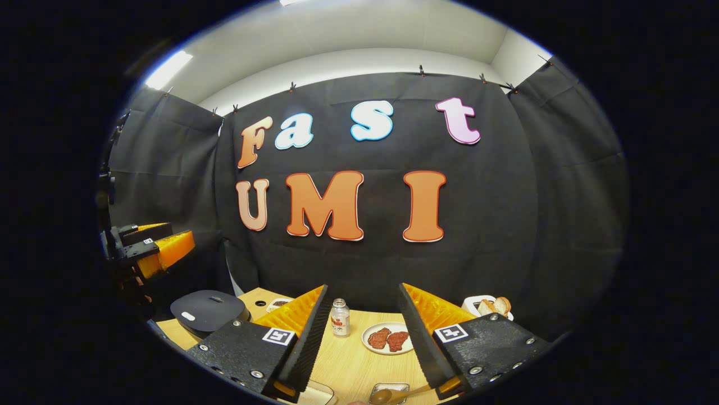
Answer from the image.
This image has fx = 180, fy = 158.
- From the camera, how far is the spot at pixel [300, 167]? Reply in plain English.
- It's 0.808 meters away.
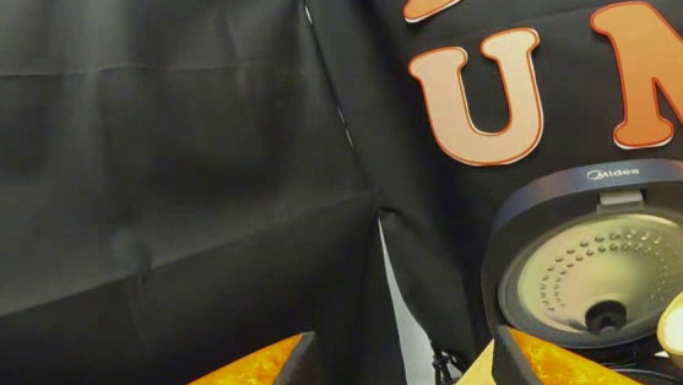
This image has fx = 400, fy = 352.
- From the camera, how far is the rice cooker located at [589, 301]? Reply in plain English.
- It's 0.304 meters away.
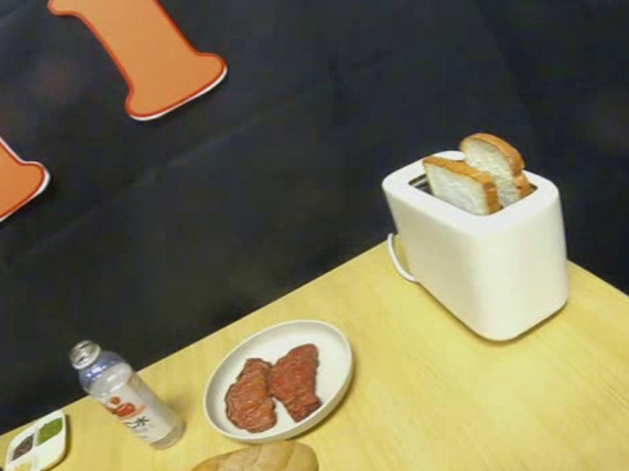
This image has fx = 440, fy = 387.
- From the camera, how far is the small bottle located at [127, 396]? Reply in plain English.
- It's 0.437 meters away.
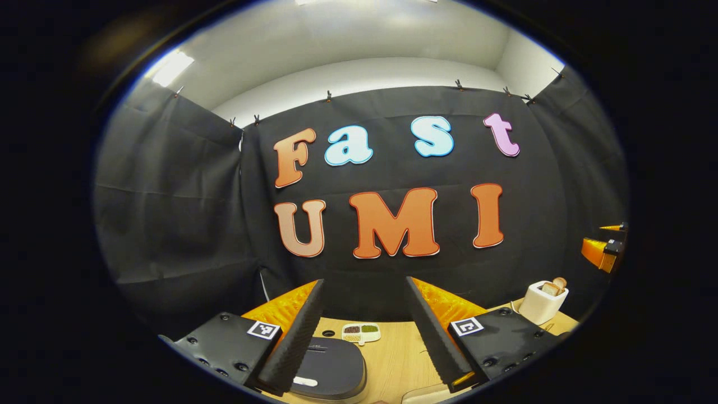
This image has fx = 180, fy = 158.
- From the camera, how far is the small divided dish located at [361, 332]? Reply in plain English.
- It's 0.542 meters away.
